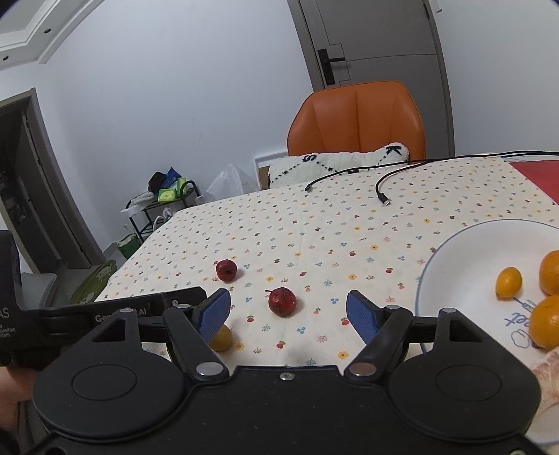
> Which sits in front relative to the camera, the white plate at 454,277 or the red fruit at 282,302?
The white plate.
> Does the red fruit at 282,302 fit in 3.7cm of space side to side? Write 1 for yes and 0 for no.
1
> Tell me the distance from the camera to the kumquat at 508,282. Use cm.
15cm.
